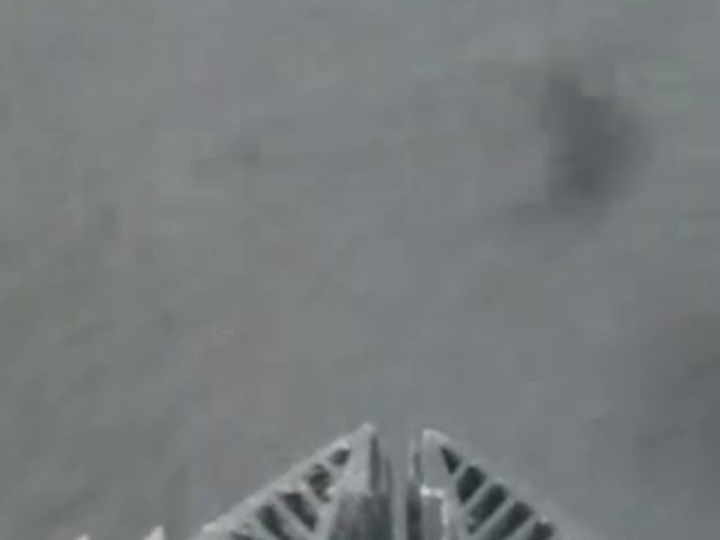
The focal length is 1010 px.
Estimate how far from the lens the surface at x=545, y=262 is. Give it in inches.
It's roughly 7.6 in from the lens.

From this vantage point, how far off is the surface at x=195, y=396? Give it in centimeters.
20.2 cm.

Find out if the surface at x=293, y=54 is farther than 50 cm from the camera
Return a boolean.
false

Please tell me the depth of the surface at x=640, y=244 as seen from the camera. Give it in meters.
0.189 m.

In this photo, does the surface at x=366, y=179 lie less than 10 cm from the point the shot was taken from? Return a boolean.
false

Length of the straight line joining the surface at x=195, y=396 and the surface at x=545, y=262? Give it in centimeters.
Estimated: 7.3 cm.

